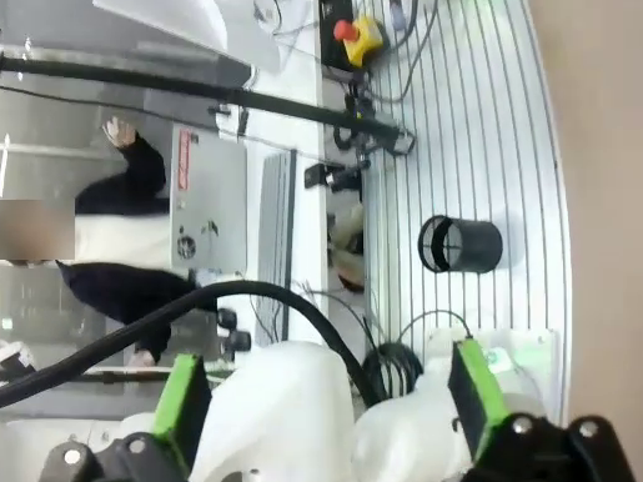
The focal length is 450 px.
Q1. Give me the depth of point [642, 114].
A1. 31.3 centimeters

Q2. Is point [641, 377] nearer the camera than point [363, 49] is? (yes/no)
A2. Yes

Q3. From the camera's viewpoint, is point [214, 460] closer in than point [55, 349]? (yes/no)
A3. Yes

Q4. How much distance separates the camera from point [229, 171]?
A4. 108.3 centimeters

